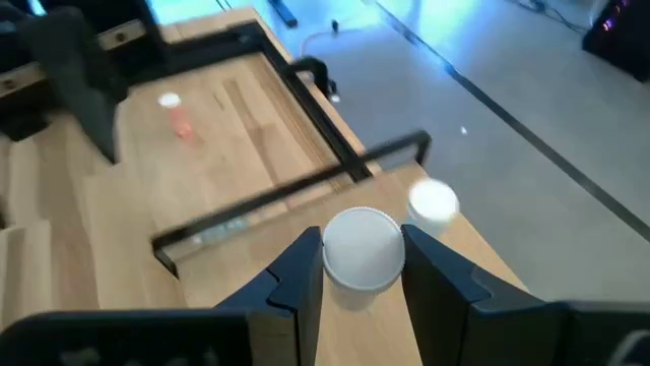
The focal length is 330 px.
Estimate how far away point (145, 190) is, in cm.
42.9
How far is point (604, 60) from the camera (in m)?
2.075
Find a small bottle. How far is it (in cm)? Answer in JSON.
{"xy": [432, 196], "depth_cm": 17.7}
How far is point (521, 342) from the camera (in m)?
0.045
